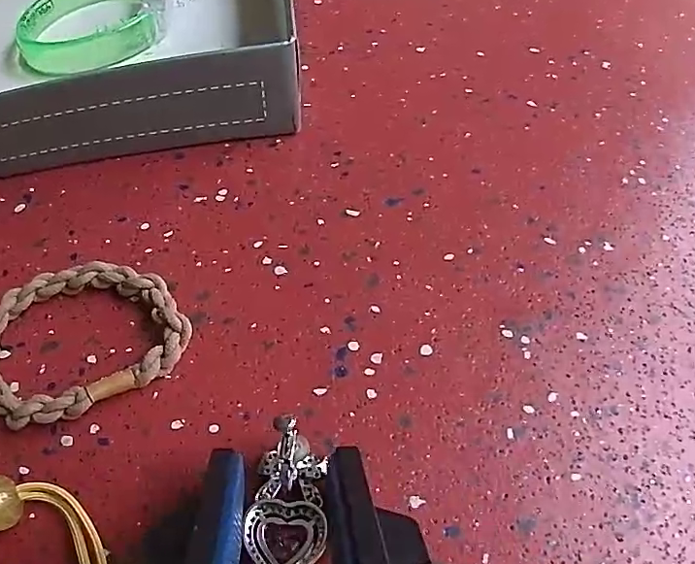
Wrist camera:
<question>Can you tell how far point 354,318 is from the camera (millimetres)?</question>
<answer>Approx. 156 mm</answer>
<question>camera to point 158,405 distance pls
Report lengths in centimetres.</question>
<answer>Approx. 14.0 cm</answer>
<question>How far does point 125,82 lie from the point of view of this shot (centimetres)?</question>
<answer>Approx. 16.7 cm</answer>
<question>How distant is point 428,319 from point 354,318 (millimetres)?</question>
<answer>Approx. 20 mm</answer>
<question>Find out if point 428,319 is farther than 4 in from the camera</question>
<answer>Yes</answer>
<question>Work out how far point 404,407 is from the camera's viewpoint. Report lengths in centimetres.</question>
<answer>Approx. 14.2 cm</answer>
